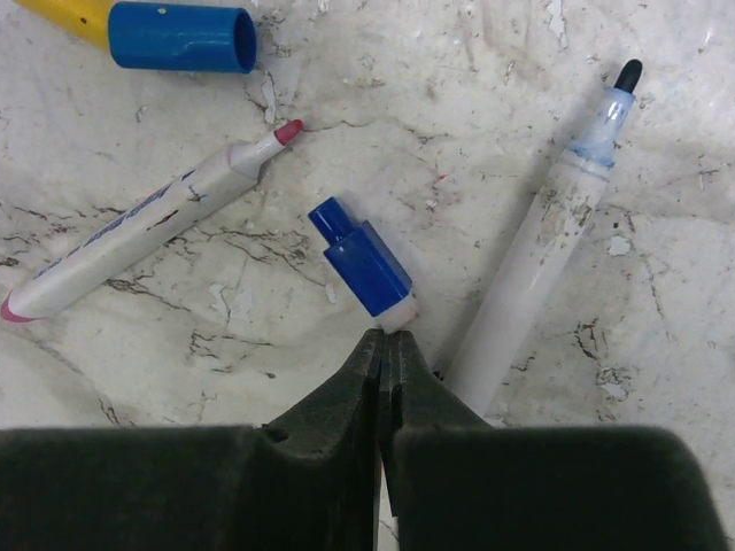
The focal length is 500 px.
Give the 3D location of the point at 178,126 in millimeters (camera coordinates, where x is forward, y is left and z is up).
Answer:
(142, 52, 41)

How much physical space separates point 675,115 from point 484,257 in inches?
2.35

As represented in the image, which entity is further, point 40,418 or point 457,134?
point 40,418

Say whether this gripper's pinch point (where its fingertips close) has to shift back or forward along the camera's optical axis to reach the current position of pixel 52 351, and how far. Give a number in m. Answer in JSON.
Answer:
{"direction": "forward", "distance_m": 0.028}

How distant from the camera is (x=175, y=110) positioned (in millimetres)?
141

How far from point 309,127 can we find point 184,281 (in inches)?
2.46

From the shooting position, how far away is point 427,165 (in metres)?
0.133

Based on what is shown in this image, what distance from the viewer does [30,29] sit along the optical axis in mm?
141

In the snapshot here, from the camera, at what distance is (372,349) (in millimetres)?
125

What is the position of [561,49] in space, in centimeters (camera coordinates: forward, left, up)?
(11.7, -4.7, 5.5)

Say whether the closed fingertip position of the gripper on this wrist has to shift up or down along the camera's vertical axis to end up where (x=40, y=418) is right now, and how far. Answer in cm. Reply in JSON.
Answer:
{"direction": "down", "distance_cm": 3.2}

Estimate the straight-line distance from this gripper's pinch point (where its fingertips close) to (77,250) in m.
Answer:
0.094

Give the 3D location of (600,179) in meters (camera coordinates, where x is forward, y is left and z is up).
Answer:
(0.111, -0.054, 0.022)

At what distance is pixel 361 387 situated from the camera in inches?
3.84

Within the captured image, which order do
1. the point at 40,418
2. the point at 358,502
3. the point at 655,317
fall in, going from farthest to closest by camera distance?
the point at 40,418
the point at 655,317
the point at 358,502

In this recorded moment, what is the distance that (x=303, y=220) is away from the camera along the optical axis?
144 millimetres

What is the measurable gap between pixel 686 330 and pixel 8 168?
204 mm

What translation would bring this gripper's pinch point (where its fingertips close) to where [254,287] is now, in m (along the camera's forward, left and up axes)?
(0.005, 0.040, 0.016)

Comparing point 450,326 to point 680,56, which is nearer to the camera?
point 680,56

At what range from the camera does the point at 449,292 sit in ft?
0.469

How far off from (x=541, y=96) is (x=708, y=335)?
83 mm

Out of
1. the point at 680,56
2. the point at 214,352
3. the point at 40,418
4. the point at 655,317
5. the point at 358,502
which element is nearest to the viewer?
the point at 358,502

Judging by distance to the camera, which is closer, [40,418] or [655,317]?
[655,317]

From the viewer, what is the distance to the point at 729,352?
0.133 metres

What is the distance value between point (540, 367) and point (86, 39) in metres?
0.152

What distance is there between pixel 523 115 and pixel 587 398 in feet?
0.282

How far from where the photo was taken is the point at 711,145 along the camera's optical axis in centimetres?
11.7
